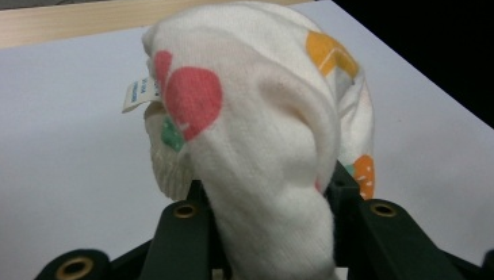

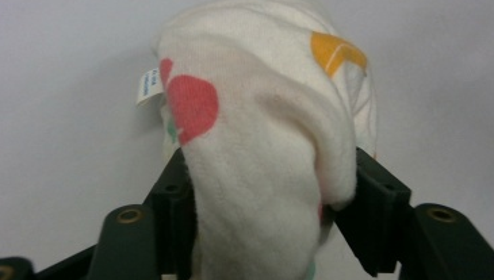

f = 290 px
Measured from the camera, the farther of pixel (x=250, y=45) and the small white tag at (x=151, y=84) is the small white tag at (x=151, y=84).
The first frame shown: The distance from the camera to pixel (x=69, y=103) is eleven inches.
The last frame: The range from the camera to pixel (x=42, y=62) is six inches.
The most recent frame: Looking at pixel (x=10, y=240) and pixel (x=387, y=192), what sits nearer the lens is pixel (x=387, y=192).
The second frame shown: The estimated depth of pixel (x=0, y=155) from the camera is five inches.
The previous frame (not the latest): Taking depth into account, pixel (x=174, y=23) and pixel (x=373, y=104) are sixteen inches apart.
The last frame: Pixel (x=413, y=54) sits nine inches from the camera.
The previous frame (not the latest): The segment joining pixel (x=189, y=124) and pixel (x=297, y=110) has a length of one inch.
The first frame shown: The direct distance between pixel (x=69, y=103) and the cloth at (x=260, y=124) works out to twelve inches.
